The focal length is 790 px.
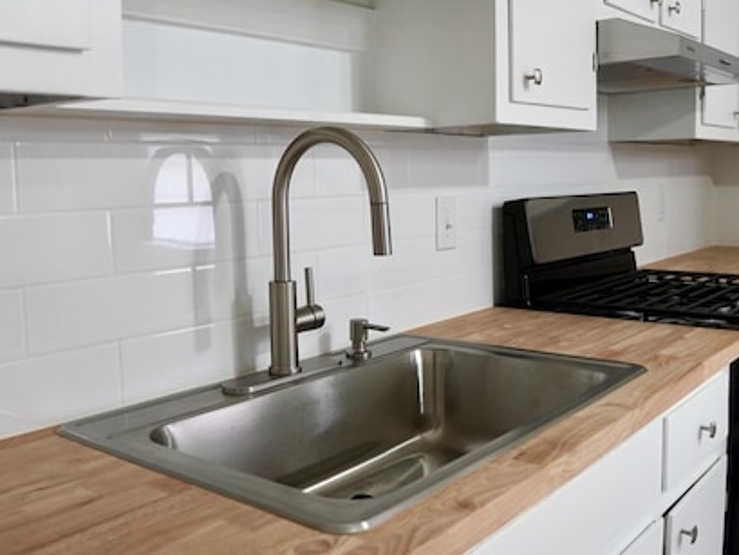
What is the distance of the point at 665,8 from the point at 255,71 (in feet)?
4.83

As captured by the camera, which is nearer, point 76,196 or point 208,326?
point 76,196

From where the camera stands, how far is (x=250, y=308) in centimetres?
147

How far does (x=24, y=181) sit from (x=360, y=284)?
764 millimetres

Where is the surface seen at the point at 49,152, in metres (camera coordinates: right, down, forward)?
(-0.47, -0.18, 1.15)

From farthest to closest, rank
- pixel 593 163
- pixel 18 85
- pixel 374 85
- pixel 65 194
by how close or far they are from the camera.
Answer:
pixel 593 163, pixel 374 85, pixel 65 194, pixel 18 85

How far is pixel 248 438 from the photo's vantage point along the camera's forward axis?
4.35ft

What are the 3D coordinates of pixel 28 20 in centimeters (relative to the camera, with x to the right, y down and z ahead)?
(-34, -25, 77)

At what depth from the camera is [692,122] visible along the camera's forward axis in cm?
265

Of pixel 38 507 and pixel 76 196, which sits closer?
pixel 38 507

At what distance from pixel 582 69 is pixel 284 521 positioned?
1410mm

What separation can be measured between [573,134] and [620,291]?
56 centimetres

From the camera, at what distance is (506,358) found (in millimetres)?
1589

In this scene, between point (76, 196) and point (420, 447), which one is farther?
point (420, 447)

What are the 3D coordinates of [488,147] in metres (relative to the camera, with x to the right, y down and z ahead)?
(0.32, -0.35, 2.10)

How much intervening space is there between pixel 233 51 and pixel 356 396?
68cm

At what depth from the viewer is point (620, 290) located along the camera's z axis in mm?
2323

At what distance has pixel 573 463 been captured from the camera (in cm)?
107

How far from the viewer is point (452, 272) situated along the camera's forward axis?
6.55ft

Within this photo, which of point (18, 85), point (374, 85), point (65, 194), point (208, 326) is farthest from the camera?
point (374, 85)

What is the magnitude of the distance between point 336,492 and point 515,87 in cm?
88

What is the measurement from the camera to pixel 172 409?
4.12ft

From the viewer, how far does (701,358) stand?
1.55 meters
